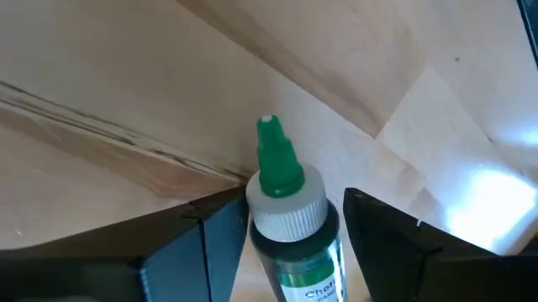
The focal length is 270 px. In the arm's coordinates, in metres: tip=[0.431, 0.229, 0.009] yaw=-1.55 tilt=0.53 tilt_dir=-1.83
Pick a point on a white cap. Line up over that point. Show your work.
White cap: at (290, 216)
Going straight down, the gripper lands at: (300, 197)
Offset right in the picture ≈ -0.017 m
Offset up in the picture ≈ 0.012 m, ignoring height (the point only appears below the landing spot because of the viewpoint)
Picture right, in the arm's axes = (cos(yaw), sin(yaw)) = (cos(-1.55), sin(-1.55)) = (0.021, -1.000)
Picture up, in the arm's axes = (-sin(yaw), cos(yaw)) = (1.000, 0.021)
Move = offset right × picture right + offset up × picture up = -0.017 × (0.021, -1.000) + 0.012 × (1.000, 0.021) = (0.012, 0.017) m
Goal = tip + move = (0.431, 0.229) + (0.012, 0.017) = (0.443, 0.246) m
Length of the move = √(0.012² + 0.017²) = 0.021 m
Already lined up (within 0.02 m)? 0.021 ≥ 0.02, so no
